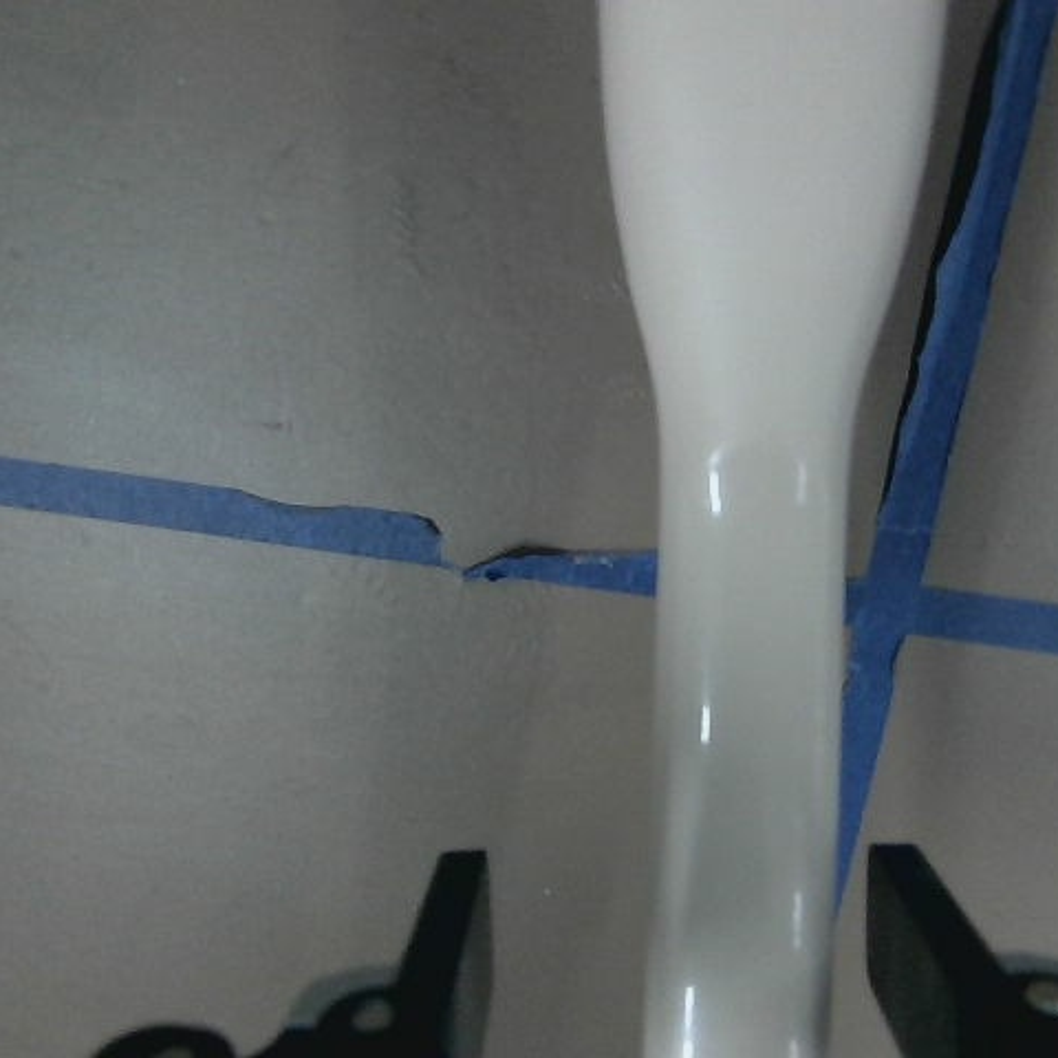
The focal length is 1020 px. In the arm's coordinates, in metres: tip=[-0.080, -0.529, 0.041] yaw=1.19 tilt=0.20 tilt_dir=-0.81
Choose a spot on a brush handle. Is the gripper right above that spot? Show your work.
Brush handle: pixel (763, 122)
Going straight down, the gripper lands at: (680, 755)
Offset right in the picture ≈ 0.010 m
Offset up in the picture ≈ 0.113 m
Picture right, in the arm's axes = (cos(yaw), sin(yaw)) = (cos(1.19), sin(1.19)) = (0.372, 0.928)
Picture up, in the arm's axes = (-sin(yaw), cos(yaw)) = (-0.928, 0.372)
Move = offset right × picture right + offset up × picture up = 0.010 × (0.372, 0.928) + 0.113 × (-0.928, 0.372) = (-0.101, 0.051) m
New position = tip + move = (-0.080, -0.529) + (-0.101, 0.051) = (-0.181, -0.478) m
Distance to move = √((-0.101)² + 0.051²) = 0.113 m
Lined up (within 0.02 m)? 0.113 ≥ 0.02, so no
